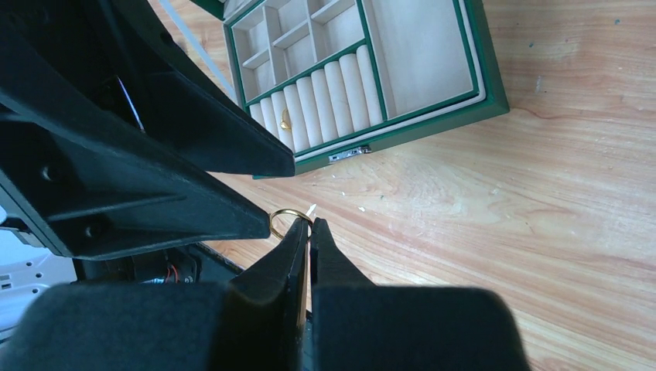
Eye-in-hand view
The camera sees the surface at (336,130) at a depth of 277mm.
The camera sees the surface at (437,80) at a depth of 235mm.
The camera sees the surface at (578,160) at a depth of 224mm.
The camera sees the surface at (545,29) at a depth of 230mm.
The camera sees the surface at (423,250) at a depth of 295mm.
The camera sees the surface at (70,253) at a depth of 131mm.
